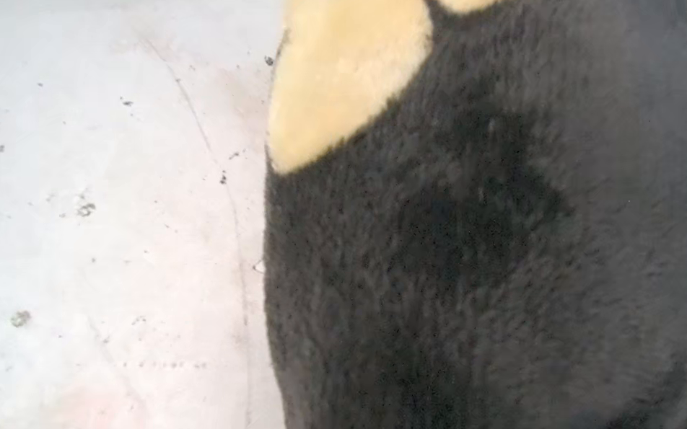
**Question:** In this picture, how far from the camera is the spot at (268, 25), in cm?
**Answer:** approximately 20.6 cm

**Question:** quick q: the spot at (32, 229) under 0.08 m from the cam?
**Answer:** no

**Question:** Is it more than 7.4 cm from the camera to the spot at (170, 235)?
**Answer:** yes

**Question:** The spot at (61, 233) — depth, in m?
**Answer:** approximately 0.169 m

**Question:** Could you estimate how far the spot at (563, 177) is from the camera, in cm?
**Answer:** approximately 7.0 cm

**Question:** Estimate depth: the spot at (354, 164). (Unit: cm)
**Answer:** approximately 7.9 cm

